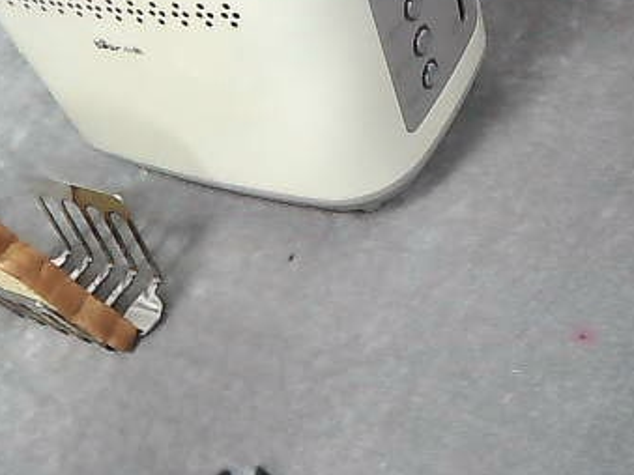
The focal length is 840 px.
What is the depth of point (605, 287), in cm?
38.9
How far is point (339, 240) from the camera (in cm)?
46.0
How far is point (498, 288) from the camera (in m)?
0.409
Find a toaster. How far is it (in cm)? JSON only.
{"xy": [268, 40], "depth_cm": 36.0}
